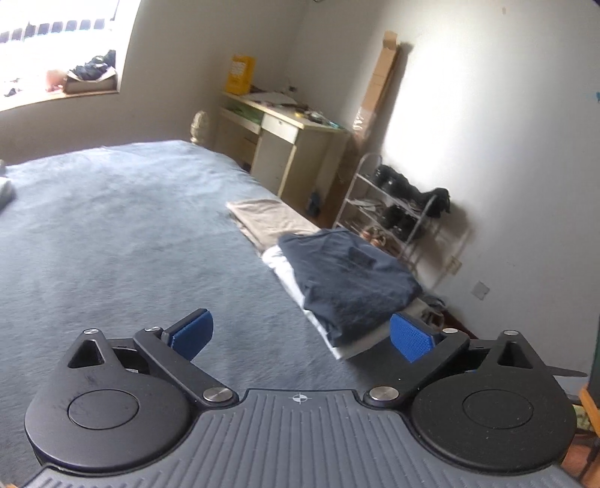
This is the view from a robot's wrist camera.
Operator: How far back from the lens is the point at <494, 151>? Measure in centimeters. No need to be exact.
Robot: I'd say 107cm.
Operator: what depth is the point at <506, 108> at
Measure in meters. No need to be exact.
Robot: The depth is 0.96m.
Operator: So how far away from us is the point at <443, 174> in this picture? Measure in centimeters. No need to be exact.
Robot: Maybe 129cm.
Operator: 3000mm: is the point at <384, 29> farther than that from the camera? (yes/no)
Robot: No
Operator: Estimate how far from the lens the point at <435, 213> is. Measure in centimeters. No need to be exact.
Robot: About 121cm.
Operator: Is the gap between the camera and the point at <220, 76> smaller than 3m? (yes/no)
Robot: Yes
